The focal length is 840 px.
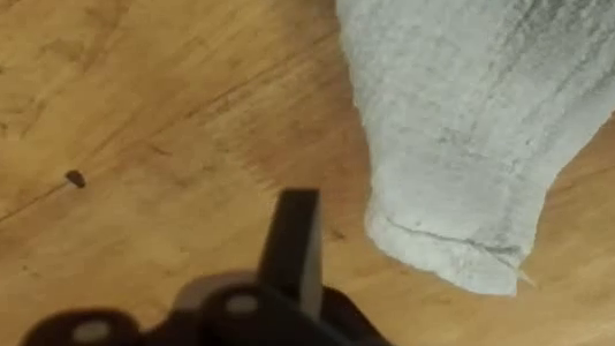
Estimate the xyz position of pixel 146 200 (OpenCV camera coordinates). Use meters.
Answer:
(-0.046, 0.008, 0.255)

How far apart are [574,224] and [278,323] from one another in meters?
0.147

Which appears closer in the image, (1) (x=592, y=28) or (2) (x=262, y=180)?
(1) (x=592, y=28)

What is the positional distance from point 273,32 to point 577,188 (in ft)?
0.309

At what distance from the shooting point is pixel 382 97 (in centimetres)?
20.1

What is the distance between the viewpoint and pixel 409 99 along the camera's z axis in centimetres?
20.0

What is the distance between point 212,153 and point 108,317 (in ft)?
0.418

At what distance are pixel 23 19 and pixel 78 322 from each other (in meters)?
0.132

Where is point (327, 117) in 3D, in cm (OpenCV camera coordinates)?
(0.6, -1.5, 22.7)

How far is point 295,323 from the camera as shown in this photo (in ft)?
0.375

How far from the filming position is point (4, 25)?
0.224 metres

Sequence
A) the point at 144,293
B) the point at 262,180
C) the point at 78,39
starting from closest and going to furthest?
the point at 78,39, the point at 262,180, the point at 144,293

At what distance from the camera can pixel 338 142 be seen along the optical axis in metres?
0.232

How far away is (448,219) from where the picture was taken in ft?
0.718

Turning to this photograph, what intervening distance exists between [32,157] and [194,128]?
5.0cm

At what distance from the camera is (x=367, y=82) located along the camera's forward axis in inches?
7.87

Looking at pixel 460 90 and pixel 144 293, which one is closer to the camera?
pixel 460 90

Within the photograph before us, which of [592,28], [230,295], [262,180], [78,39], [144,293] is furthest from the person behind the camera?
[144,293]

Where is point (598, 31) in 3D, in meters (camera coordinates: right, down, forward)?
(0.069, -0.033, 0.192)

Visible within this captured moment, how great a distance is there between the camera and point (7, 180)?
0.257m

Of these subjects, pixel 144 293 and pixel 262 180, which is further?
pixel 144 293

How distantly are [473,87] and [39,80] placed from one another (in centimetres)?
11.6

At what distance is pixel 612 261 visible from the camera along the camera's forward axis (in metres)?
0.244
